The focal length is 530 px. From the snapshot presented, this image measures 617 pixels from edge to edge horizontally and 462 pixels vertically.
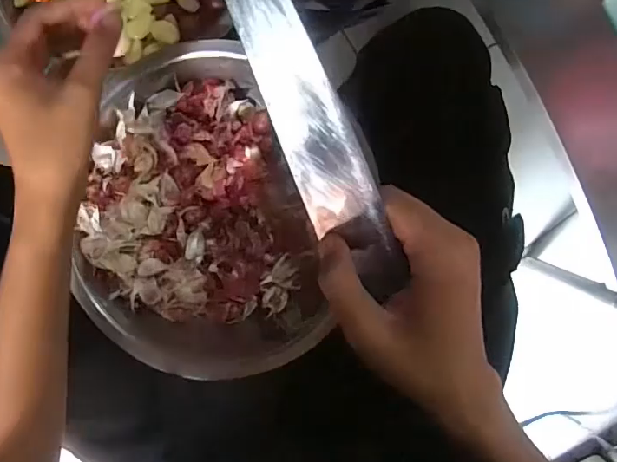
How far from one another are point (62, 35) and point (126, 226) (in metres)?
0.19

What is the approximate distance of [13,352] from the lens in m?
0.30

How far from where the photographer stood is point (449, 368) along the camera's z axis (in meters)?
0.29

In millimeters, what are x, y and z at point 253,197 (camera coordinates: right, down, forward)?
(-53, -32, 506)

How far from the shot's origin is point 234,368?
0.45 m

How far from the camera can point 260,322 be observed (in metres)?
0.52

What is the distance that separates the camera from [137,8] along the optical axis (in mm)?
441

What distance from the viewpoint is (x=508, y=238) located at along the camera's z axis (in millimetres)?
475

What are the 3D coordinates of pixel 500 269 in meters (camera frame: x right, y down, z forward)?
(0.183, 0.036, 0.481)

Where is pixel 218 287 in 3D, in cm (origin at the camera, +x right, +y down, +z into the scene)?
(-8.8, 5.5, 51.4)

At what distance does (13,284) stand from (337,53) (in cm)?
64.1

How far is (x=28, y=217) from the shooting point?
0.989 ft

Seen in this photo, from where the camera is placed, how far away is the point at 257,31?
24.6 cm

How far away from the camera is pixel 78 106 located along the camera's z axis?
288 mm
